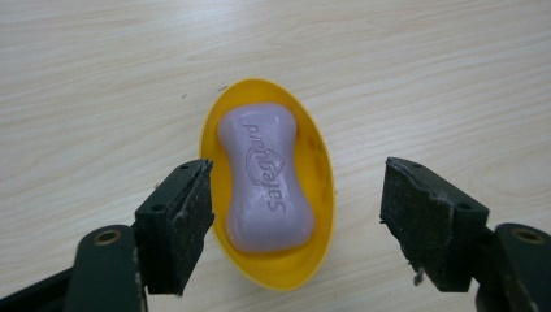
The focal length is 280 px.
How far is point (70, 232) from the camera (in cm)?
20.1
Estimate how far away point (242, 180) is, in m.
0.17
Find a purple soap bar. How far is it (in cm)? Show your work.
Pixel: (270, 217)
Endpoints: (248, 106), (275, 249)
Span in pixels = sqrt((275 - 248)^2 + (249 - 106)^2) = 146 px
Real span ≈ 8.9 cm
Distance = focal length * real span / span in pixels = 280 * 8.9 / 146 = 17.1 cm
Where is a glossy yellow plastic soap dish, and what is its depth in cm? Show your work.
Pixel: (280, 269)
Endpoints: (251, 80), (288, 290)
Span in pixels = sqrt((288 - 251)^2 + (290 - 80)^2) = 213 px
Real span ≈ 13.0 cm
Distance = focal length * real span / span in pixels = 280 * 13.0 / 213 = 17.1 cm
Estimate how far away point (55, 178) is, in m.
0.21
